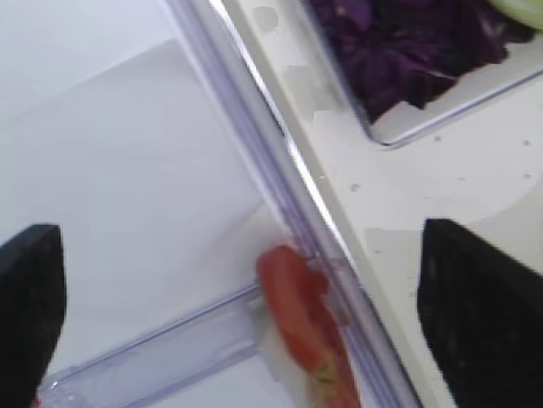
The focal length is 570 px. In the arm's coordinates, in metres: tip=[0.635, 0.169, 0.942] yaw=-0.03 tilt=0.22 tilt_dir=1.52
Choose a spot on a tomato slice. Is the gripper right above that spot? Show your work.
Tomato slice: pixel (293, 286)
Going straight down, the gripper lands at: (236, 138)
Gap right in the image ≈ 0.023 m
Gap up in the image ≈ -0.054 m
Image right, in the arm's axes = (cos(yaw), sin(yaw)) = (cos(-0.03), sin(-0.03)) = (1.000, -0.030)
Image up, in the arm's axes = (-sin(yaw), cos(yaw)) = (0.030, 1.000)
Move = gap right * image right + gap up * image up = 0.023 * (1.000, -0.030) + (-0.054) * (0.030, 1.000) = (0.021, -0.055) m
Goal = tip + move = (0.635, 0.169) + (0.021, -0.055) = (0.656, 0.114) m
Length of the move = sqrt(0.021^2 + (-0.055)^2) = 0.059 m
Lined up (within 0.02 m)? 0.059 >= 0.02, so no
